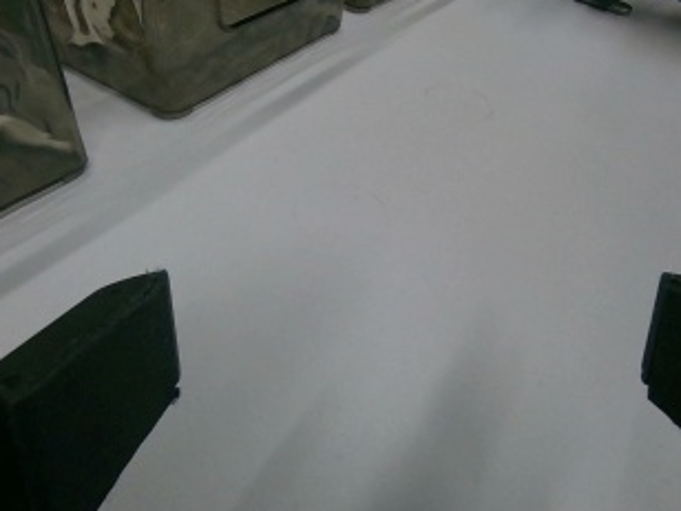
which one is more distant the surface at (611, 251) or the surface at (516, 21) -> surface at (516, 21)
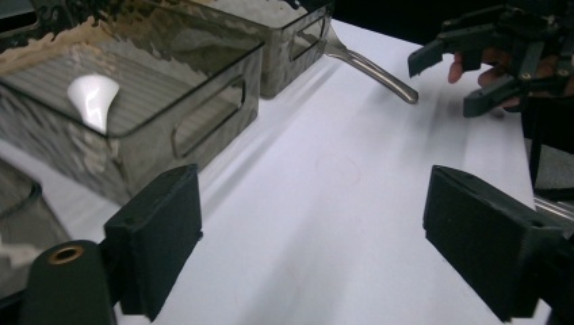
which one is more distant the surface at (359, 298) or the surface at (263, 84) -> surface at (263, 84)
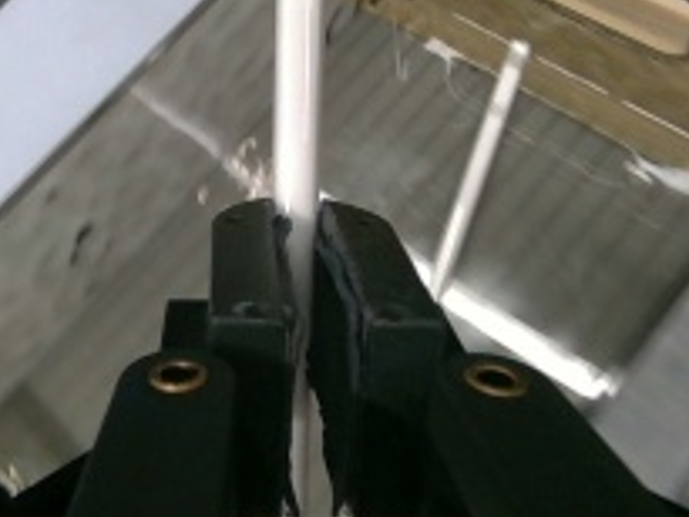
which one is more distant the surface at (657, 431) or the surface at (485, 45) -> surface at (485, 45)
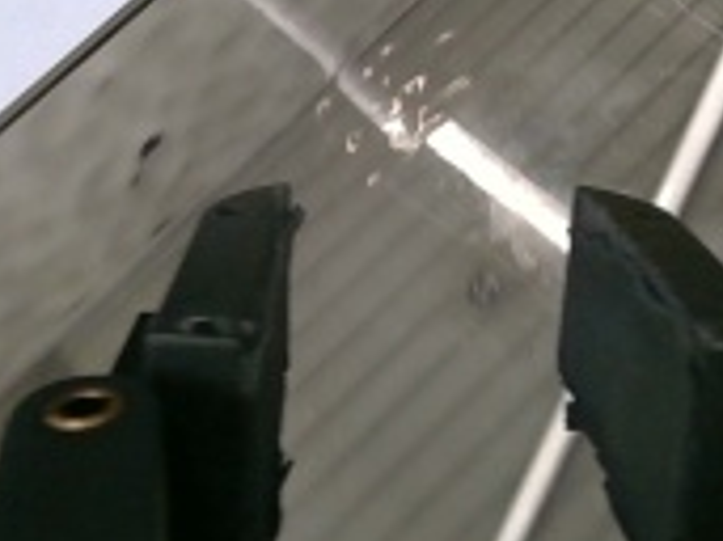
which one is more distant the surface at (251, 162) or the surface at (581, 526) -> surface at (251, 162)
